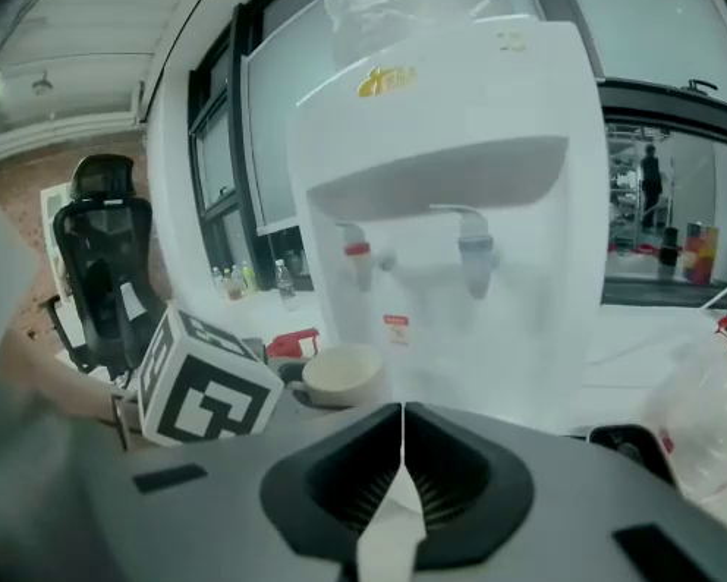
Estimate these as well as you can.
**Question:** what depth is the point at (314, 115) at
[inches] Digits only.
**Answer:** 7.5

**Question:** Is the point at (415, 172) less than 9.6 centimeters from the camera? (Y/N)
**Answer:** N

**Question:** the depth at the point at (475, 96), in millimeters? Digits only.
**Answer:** 110

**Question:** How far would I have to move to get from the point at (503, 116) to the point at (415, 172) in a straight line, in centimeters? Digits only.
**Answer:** 7.8

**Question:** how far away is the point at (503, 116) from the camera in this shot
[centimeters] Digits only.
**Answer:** 10.6

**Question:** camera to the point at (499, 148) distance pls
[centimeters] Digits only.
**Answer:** 11.9

